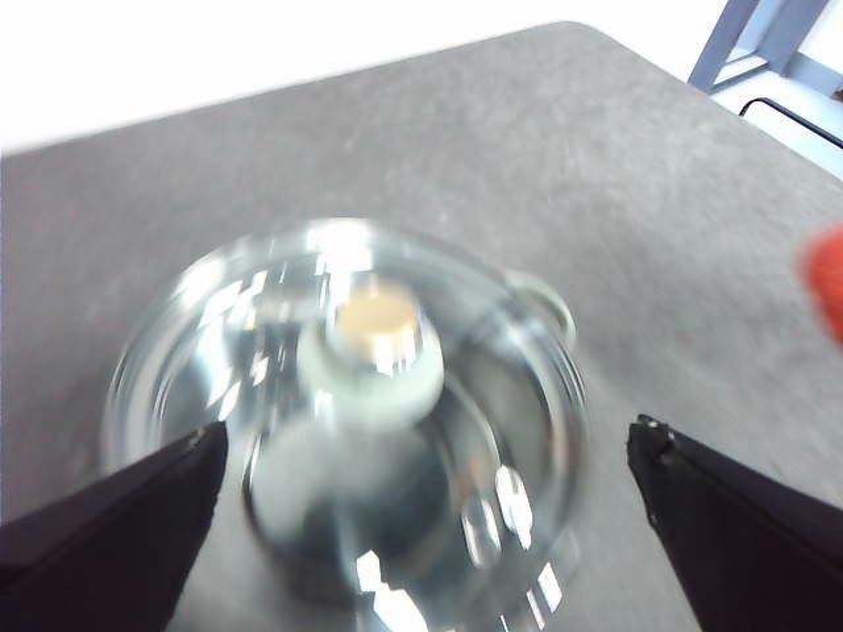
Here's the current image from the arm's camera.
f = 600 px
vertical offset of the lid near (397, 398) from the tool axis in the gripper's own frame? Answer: Down 6.6cm
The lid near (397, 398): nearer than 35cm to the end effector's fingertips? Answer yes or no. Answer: Yes
